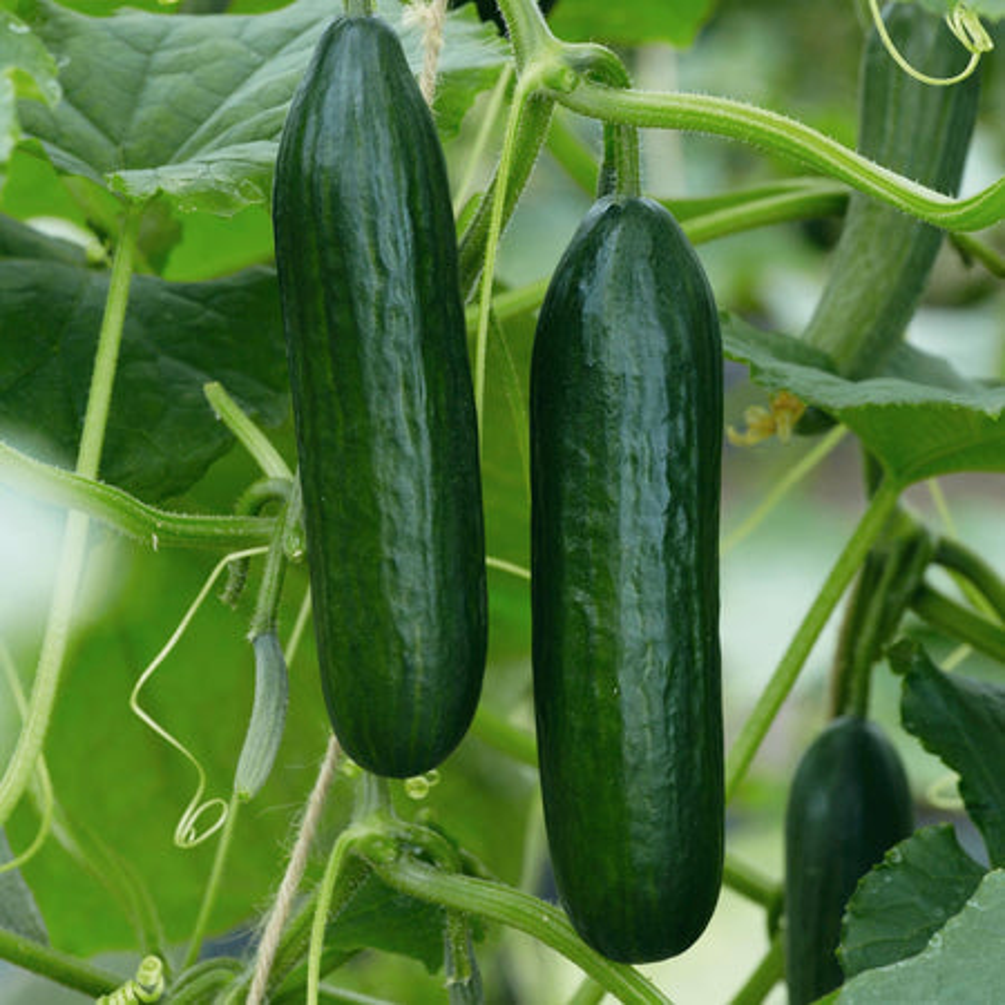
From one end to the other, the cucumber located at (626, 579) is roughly 15.7 cm.
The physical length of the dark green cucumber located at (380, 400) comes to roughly 15.0 cm.
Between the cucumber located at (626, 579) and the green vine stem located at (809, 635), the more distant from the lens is the green vine stem.
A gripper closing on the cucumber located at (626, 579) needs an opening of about 3.7 cm.
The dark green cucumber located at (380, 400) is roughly 3.5 cm across.
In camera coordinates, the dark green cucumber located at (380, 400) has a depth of 55.0 cm.
